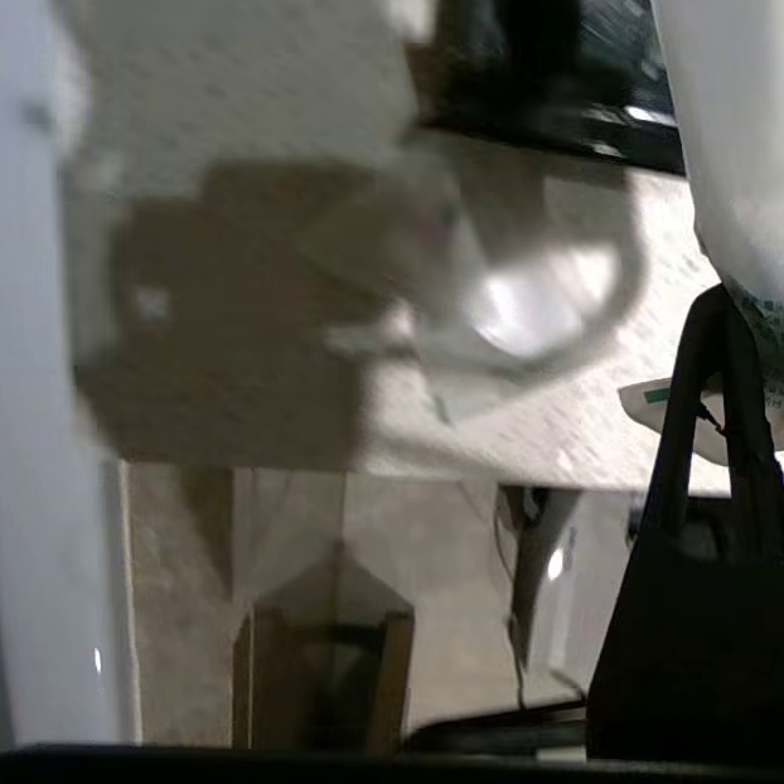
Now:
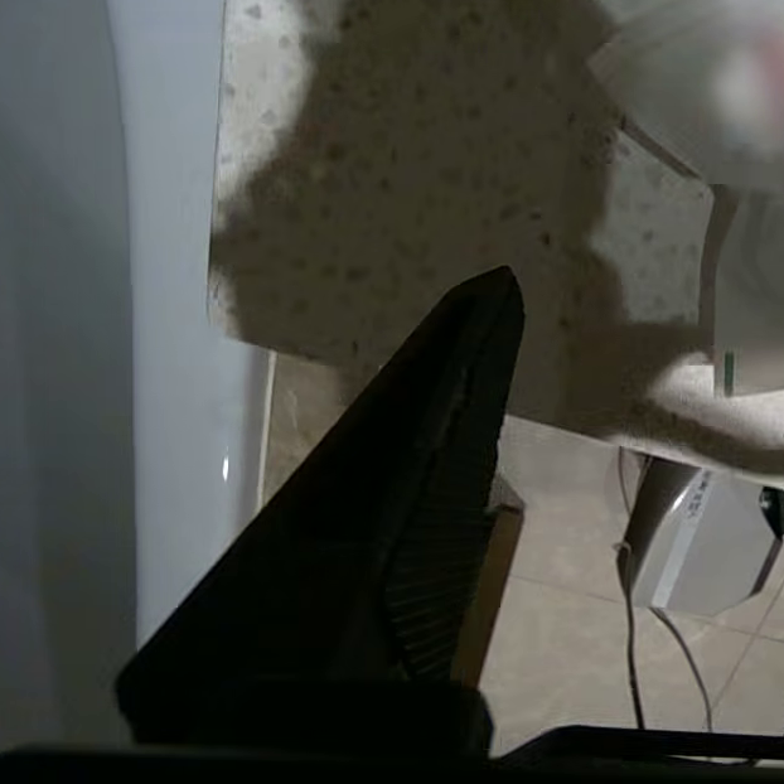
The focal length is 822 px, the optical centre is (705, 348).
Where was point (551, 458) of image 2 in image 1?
[429, 552]
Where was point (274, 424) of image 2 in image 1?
[137, 559]
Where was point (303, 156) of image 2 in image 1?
[130, 327]
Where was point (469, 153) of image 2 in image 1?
[242, 305]
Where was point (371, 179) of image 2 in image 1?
[179, 333]
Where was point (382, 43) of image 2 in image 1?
[171, 250]
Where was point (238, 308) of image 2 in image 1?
[99, 435]
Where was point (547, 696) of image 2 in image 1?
out of view
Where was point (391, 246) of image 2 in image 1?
[201, 373]
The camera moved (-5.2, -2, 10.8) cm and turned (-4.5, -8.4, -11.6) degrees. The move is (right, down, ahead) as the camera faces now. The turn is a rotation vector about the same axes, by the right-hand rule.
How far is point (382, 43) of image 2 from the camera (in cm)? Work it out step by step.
In image 1: (171, 250)
Lens distortion: small
Without the rotation = (171, 250) rotated by (4.5, 8.4, 11.6) degrees = (355, 106)
Parallax in y = 106 - 43 = 63 px
Pixels from centre = 106 - 348 = -242 px
Depth = (focal length * move down - pixels from centre * move ahead) / parallax = (822 * (-2) - (-242) * 10.8) / 63 = (-1644 - (-2613.6)) / 63 = 969.6 / 63 = 15.4 cm
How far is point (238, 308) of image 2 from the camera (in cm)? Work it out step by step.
In image 1: (99, 435)
Lens distortion: small
Without the rotation = (99, 435) rotated by (4.5, 8.4, 11.6) degrees = (269, 265)
Parallax in y = 265 - 308 = -43 px
Pixels from centre = 265 - 348 = -83 px
Depth = (focal length * move down - pixels from centre * move ahead) / parallax = (822 * (-2) - (-83) * 10.8) / (-43) = (-1644 - (-896.4)) / (-43) = -747.6 / (-43) = 17.4 cm
